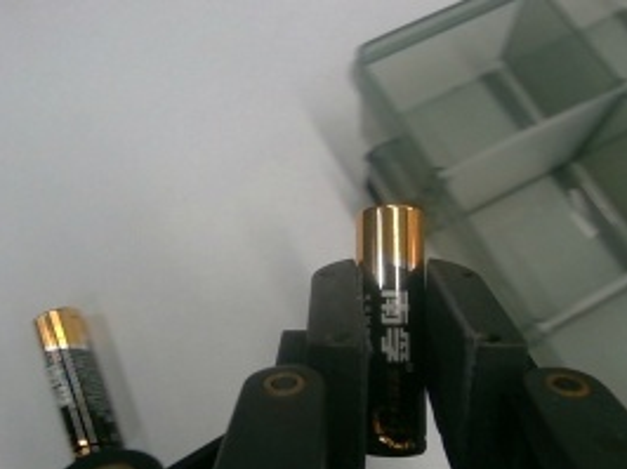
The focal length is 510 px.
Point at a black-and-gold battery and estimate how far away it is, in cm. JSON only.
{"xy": [71, 371], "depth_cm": 15.6}
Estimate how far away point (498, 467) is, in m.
0.072
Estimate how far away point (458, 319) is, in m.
0.078
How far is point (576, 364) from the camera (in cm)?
16.4
